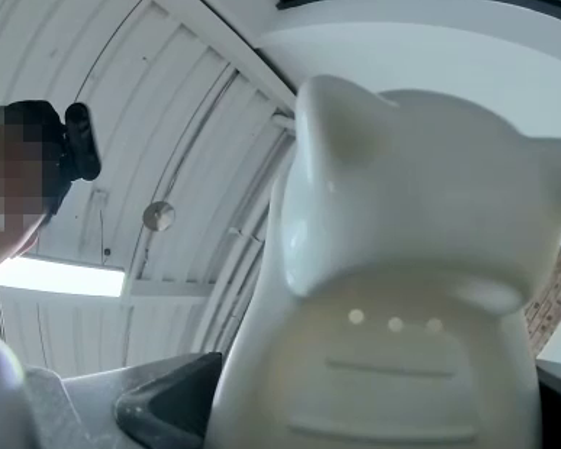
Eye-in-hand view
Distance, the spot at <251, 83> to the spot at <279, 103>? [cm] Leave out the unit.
27.2
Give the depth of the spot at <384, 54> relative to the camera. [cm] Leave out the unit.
72.2
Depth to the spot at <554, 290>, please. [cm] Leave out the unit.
62.5
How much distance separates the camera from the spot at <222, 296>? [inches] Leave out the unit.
83.4
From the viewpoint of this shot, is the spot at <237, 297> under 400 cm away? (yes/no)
Yes
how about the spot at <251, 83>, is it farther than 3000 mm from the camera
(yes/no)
No
